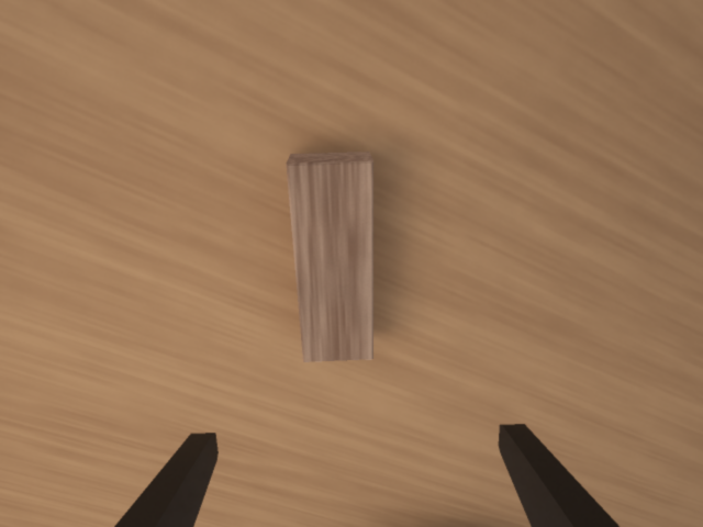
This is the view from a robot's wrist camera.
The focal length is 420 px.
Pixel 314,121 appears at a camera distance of 6.9 inches.
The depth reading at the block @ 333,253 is 7.0 inches.
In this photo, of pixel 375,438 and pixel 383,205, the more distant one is pixel 375,438.
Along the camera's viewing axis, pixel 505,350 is 9.1 inches out.
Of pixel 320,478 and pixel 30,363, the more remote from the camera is pixel 320,478.
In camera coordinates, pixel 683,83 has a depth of 6.9 inches.
